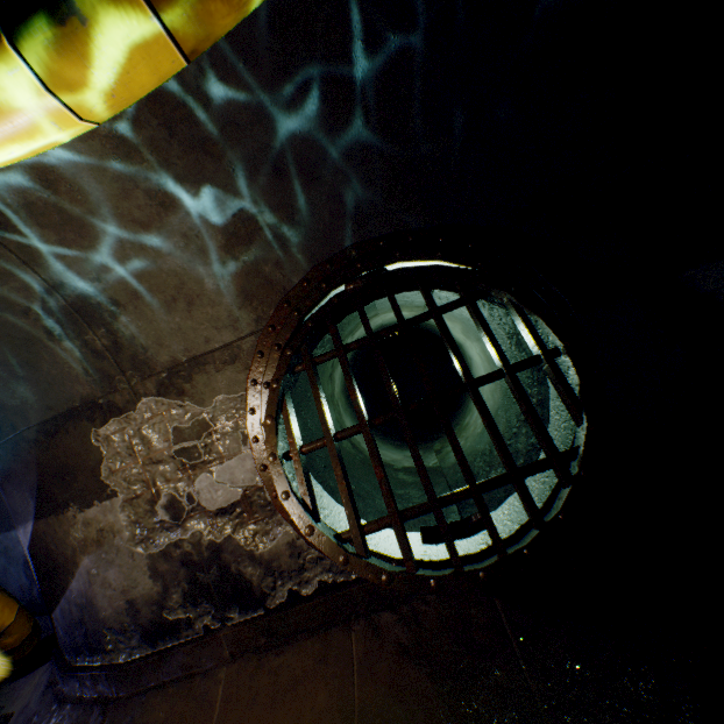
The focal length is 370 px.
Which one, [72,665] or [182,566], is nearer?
[182,566]

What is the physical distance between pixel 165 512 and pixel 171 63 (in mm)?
3666

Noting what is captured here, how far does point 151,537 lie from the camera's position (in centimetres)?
373

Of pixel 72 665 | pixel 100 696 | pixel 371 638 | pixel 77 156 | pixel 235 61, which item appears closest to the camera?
pixel 235 61

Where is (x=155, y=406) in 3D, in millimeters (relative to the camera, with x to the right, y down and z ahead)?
(-2017, 436, 3663)

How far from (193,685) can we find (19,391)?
3.19 metres

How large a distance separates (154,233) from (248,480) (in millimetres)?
2351

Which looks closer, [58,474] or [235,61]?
[235,61]

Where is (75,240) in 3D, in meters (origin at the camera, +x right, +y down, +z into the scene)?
(-2.28, -0.97, 2.98)

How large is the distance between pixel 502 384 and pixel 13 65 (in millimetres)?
5278

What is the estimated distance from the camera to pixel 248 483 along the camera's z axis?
363 centimetres

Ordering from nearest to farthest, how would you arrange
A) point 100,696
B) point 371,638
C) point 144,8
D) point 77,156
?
1. point 144,8
2. point 77,156
3. point 371,638
4. point 100,696

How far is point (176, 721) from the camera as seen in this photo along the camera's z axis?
3.21m

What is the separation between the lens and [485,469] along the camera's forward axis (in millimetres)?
4611

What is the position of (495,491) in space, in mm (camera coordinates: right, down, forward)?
(1422, 1377, 3960)

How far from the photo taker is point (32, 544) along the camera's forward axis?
4.15 metres

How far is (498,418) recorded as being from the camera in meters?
5.25

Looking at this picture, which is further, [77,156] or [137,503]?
[137,503]

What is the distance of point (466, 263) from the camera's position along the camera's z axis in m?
3.15

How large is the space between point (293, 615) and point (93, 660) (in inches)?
93.2

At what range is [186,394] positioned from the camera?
11.9 feet

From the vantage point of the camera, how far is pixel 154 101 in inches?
96.2

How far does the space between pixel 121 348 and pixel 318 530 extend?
251cm
